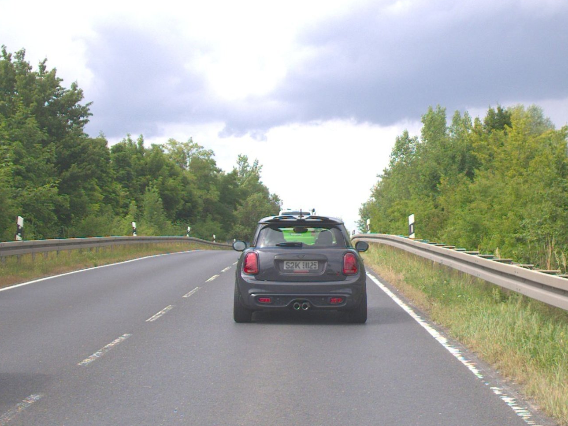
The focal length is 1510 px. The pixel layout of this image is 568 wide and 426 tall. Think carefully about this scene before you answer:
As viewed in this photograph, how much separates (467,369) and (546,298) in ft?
7.22

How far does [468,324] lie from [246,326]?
2859 mm

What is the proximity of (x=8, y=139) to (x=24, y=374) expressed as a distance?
147 feet

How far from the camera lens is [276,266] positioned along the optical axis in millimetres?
18777

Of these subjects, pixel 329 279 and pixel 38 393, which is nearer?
pixel 38 393

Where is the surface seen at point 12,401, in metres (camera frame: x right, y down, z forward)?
(-2.04, 1.41, 11.43)

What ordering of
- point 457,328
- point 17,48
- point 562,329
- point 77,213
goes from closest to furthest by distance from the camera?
point 562,329 < point 457,328 < point 17,48 < point 77,213

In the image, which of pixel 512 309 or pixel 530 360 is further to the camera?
pixel 512 309

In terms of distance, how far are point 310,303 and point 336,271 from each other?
0.77 metres

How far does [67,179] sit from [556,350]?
45477 millimetres

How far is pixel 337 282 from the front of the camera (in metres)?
18.7

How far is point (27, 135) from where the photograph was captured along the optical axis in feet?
189

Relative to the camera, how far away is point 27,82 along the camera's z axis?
6203 cm

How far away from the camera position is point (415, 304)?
2345 cm

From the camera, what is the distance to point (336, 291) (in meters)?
18.7

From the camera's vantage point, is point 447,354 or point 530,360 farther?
point 447,354

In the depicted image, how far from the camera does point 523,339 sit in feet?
49.1

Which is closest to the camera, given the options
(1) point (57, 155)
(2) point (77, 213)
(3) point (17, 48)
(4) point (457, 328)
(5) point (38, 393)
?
(5) point (38, 393)

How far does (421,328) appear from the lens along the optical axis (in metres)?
18.7

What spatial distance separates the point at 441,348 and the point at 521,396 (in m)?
4.21

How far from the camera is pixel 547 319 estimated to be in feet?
53.4

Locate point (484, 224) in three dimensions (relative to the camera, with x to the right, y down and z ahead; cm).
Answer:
(555, 31, 4157)

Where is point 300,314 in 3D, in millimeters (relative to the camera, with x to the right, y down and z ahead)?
(211, 1268, 19061)
